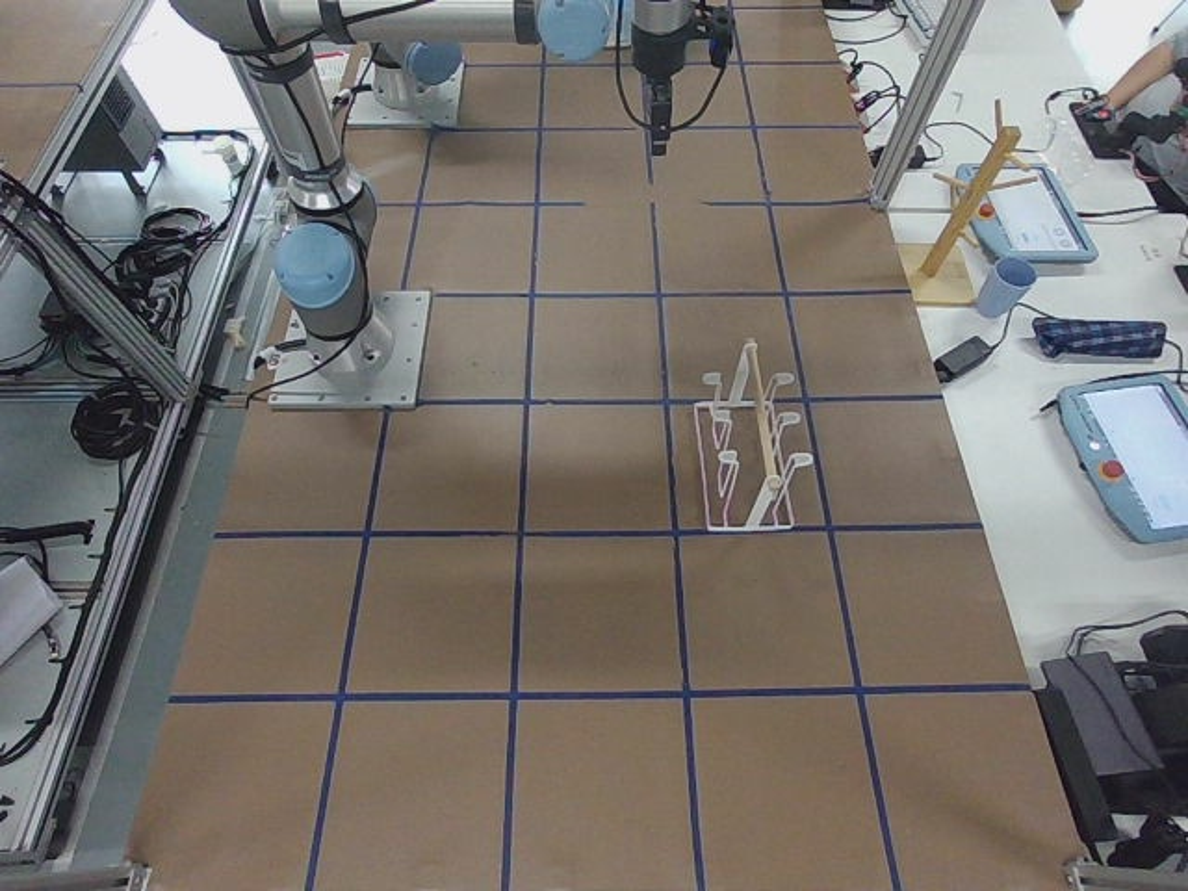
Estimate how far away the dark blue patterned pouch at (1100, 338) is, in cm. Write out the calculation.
Real span: about 23.1 cm
Edge pixels: (1038, 337), (1162, 340)
Apparent span = sqrt((1162 - 1038)^2 + (340 - 337)^2) = 124 px
Focal length: about 680 px
Distance = focal length * real span / apparent span = 680 * 23.1 / 124 = 126.7 cm
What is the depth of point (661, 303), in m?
1.291
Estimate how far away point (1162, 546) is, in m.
1.119
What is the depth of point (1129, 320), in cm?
133.8
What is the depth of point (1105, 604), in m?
1.080
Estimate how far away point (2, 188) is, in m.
1.369
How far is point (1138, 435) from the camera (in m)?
1.195
